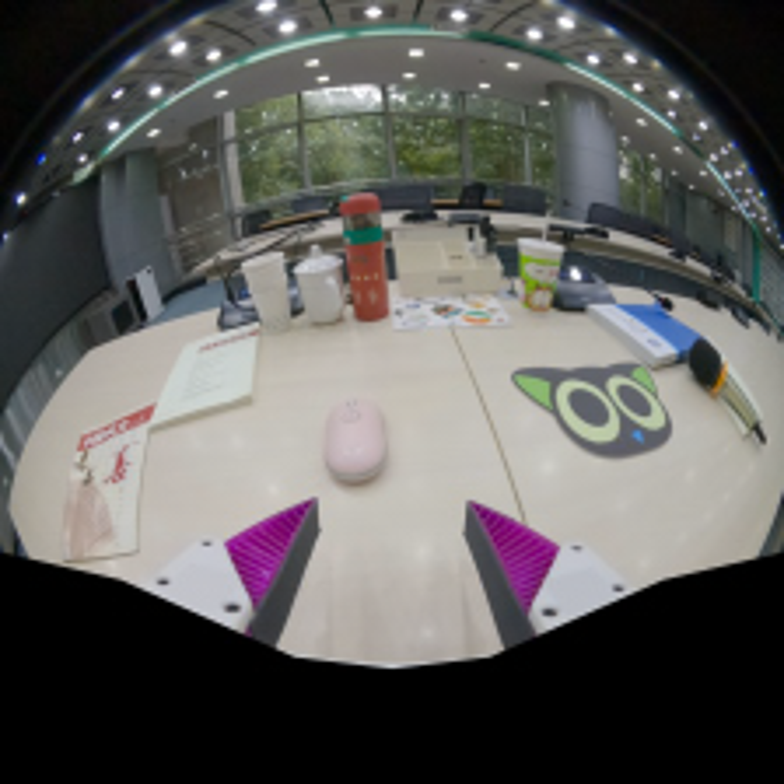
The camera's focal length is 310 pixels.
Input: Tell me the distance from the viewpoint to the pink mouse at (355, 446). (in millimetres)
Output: Maybe 270 mm.
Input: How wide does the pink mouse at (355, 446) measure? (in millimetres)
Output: 52 mm or so.
